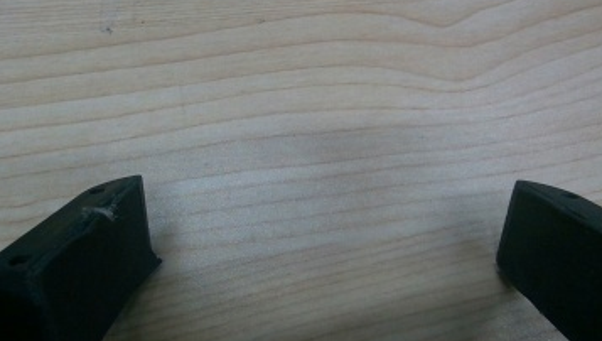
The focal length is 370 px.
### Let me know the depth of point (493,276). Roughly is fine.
10 centimeters.

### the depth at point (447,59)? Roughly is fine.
13 centimeters.

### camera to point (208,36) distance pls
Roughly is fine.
13 centimeters.

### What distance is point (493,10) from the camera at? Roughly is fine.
14 centimeters.

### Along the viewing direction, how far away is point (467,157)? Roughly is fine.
11 centimeters.

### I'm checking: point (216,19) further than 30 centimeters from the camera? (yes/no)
No.

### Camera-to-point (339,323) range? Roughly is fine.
9 centimeters.

